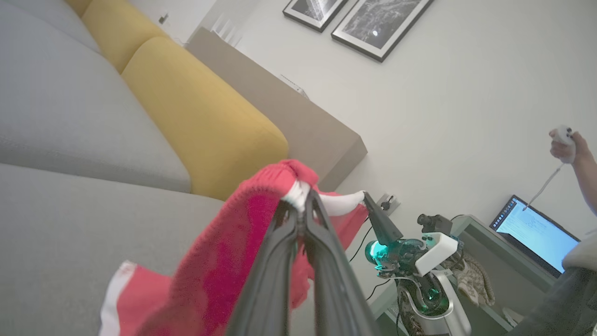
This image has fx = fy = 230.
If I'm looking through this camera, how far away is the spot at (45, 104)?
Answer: Close to 585 millimetres.
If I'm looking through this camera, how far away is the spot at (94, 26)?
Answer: Close to 1354 millimetres.
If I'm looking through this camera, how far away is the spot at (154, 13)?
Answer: Close to 1689 millimetres.
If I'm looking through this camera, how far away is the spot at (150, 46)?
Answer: Close to 1122 millimetres.
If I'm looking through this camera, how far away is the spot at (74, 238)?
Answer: Close to 321 millimetres.
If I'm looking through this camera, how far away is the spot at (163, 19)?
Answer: Close to 1639 millimetres.
